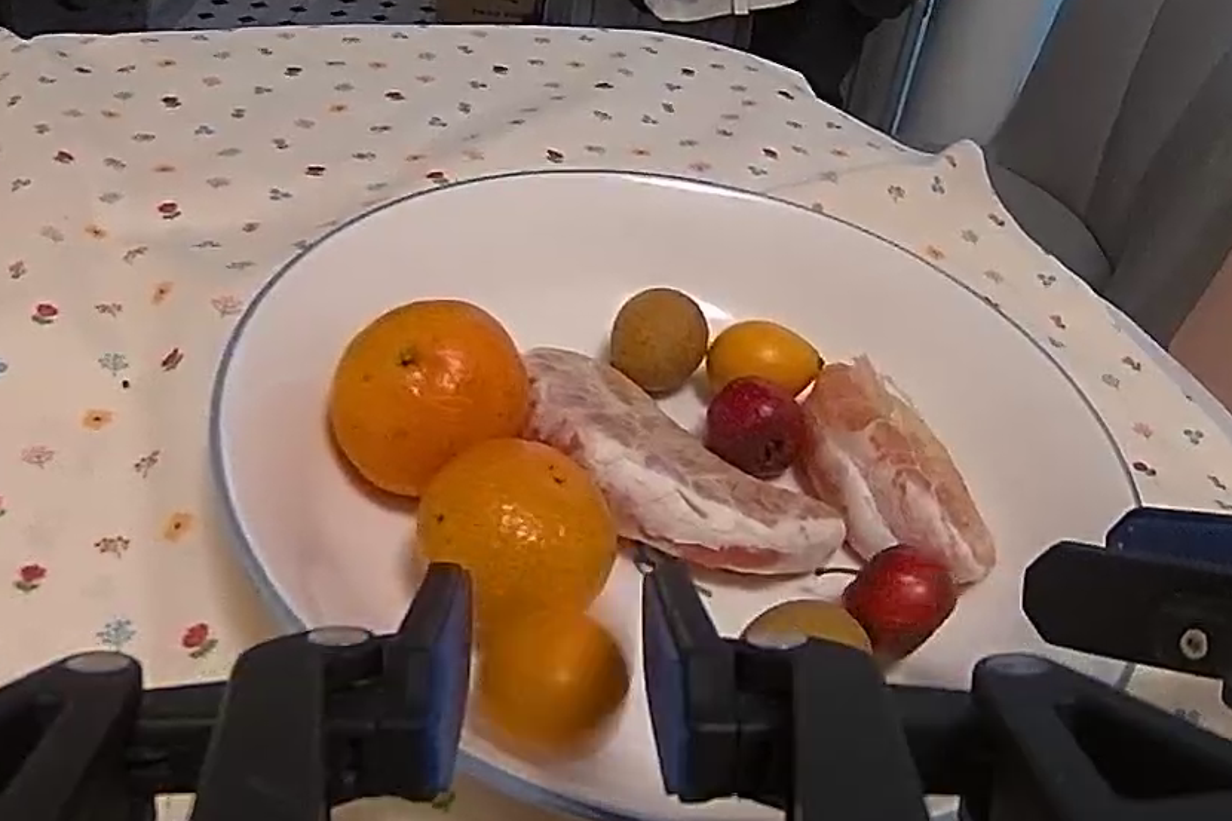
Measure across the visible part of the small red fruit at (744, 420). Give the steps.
Real span ≈ 2.4 cm
Edges: (712, 402), (797, 450)
Span in pixels = √((797 - 712)² + (450 - 402)²) = 98 px
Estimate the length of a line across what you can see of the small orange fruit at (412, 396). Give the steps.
Real span ≈ 4.3 cm
Edges: (336, 442), (509, 338)
Span in pixels = √((509 - 336)² + (442 - 338)²) = 202 px
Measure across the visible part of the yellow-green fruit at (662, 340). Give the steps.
Real span ≈ 2.5 cm
Edges: (621, 309), (698, 367)
Span in pixels = √((698 - 621)² + (367 - 309)²) = 96 px
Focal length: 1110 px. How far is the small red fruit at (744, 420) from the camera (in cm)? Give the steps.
Depth = focal length · real span / span in pixels = 1110 · 2.4 / 98 = 27.2 cm
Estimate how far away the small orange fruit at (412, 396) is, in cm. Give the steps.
Depth = focal length · real span / span in pixels = 1110 · 4.3 / 202 = 23.6 cm
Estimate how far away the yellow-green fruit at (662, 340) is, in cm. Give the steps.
Depth = focal length · real span / span in pixels = 1110 · 2.5 / 96 = 28.9 cm
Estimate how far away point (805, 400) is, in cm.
27.2
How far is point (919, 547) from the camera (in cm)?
23.1
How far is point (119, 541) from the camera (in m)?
0.227
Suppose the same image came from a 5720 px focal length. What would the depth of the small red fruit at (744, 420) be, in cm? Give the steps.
Depth = focal length · real span / span in pixels = 5720 · 2.4 / 98 = 140.1 cm
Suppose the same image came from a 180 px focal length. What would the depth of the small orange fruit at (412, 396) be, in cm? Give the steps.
Depth = focal length · real span / span in pixels = 180 · 4.3 / 202 = 3.8 cm
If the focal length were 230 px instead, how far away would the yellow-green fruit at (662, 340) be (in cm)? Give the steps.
Depth = focal length · real span / span in pixels = 230 · 2.5 / 96 = 6.0 cm
